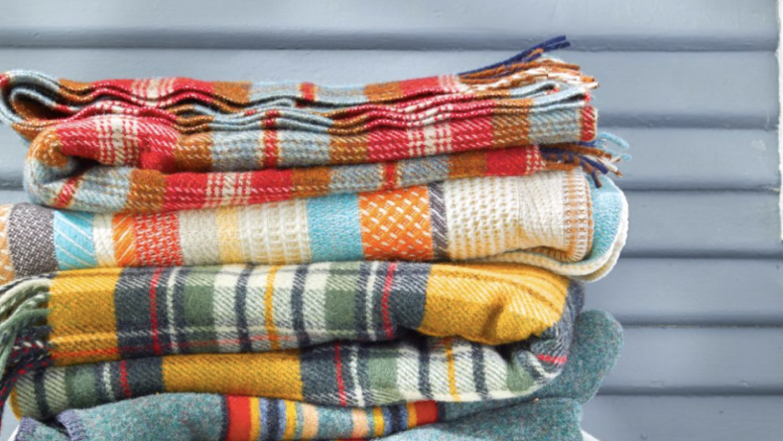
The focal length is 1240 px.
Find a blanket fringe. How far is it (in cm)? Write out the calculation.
Position in the image: (589, 156)
Edges: (542, 155), (630, 156)
Size in pixels = √((630 - 542)² + (156 - 155)²) = 88 px
Real size ≈ 5.8 cm
Depth = focal length · real size / size in pixels = 1240 · 5.8 / 88 = 81.7 cm
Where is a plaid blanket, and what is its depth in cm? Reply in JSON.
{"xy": [273, 327], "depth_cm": 79.8}
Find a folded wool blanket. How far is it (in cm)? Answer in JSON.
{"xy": [325, 229], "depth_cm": 81.0}
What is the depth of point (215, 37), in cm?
105.7
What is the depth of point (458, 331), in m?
0.785
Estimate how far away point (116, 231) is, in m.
0.813
